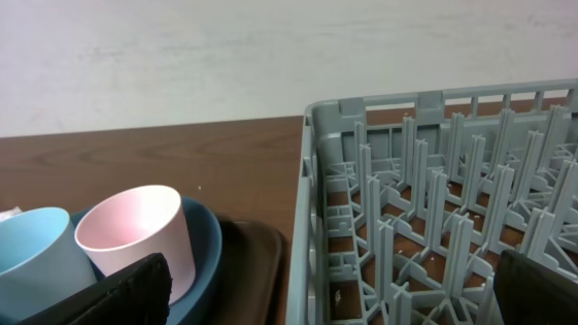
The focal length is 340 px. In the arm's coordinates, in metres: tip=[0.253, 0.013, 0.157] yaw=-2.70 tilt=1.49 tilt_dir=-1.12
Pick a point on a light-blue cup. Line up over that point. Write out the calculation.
Light-blue cup: pixel (44, 268)
Where the gripper would land: below the picture
Offset right in the picture ≈ -0.206 m
Offset up in the picture ≈ 0.095 m
Picture right, in the arm's axes = (cos(yaw), sin(yaw)) = (cos(-2.70), sin(-2.70)) = (-0.904, -0.427)
Picture up, in the arm's axes = (-sin(yaw), cos(yaw)) = (0.427, -0.904)
Move = offset right × picture right + offset up × picture up = -0.206 × (-0.904, -0.427) + 0.095 × (0.427, -0.904) = (0.227, 0.002) m
Target = tip + move = (0.253, 0.013) + (0.227, 0.002) = (0.480, 0.015) m
Distance to move = √(0.227² + 0.002²) = 0.227 m
Lined up before moving (within 0.02 m)? 0.227 ≥ 0.02, so no
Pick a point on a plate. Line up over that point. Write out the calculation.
Plate: pixel (189, 309)
Where the gripper would land: below the picture
Offset right in the picture ≈ -0.108 m
Offset up in the picture ≈ 0.083 m
Picture right, in the arm's axes = (cos(yaw), sin(yaw)) = (cos(-2.70), sin(-2.70)) = (-0.904, -0.427)
Picture up, in the arm's axes = (-sin(yaw), cos(yaw)) = (0.427, -0.904)
Move = offset right × picture right + offset up × picture up = -0.108 × (-0.904, -0.427) + 0.083 × (0.427, -0.904) = (0.133, -0.029) m
Target = tip + move = (0.253, 0.013) + (0.133, -0.029) = (0.386, -0.016) m
Distance to move = √(0.133² + (-0.029)²) = 0.136 m
Lined up before moving (within 0.02 m)? 0.136 ≥ 0.02, so no
